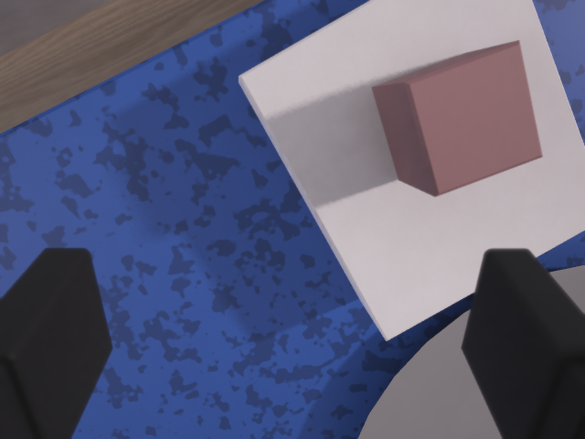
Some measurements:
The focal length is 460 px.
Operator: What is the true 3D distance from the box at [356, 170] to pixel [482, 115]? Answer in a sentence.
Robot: That's roughly 48 millimetres.
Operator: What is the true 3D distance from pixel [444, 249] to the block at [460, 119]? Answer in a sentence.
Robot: That's roughly 62 millimetres.
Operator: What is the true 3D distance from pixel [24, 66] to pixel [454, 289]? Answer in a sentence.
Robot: That's roughly 1040 millimetres.
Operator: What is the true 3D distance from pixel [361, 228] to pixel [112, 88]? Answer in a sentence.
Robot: That's roughly 117 millimetres.
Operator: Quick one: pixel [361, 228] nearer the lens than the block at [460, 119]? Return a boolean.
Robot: false
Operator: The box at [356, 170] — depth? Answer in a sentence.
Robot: The camera is 167 millimetres from the box at [356, 170].
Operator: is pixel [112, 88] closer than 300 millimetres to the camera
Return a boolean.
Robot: true
